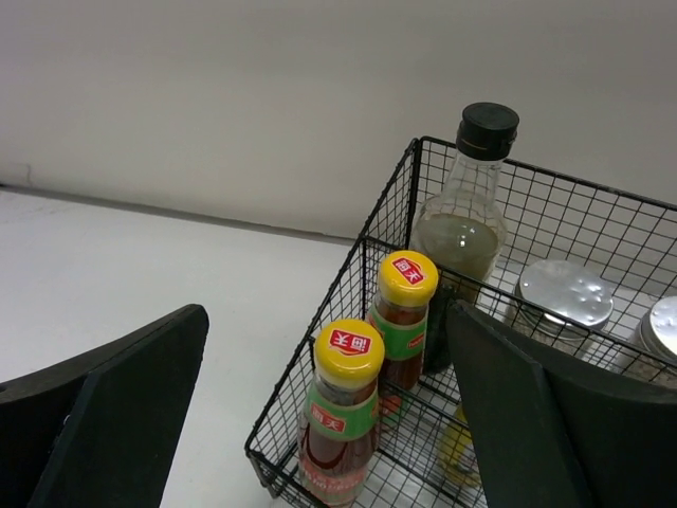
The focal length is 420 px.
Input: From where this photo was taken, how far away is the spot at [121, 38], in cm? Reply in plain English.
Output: The spot at [121, 38] sits about 48.7 cm away.
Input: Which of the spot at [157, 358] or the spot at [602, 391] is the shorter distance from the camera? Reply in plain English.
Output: The spot at [602, 391], I think.
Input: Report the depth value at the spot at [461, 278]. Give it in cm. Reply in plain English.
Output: The camera is 27.0 cm from the spot at [461, 278].
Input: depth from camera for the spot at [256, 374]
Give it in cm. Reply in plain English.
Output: About 43.7 cm from the camera.
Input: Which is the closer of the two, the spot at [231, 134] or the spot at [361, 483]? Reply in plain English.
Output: I'd say the spot at [361, 483].
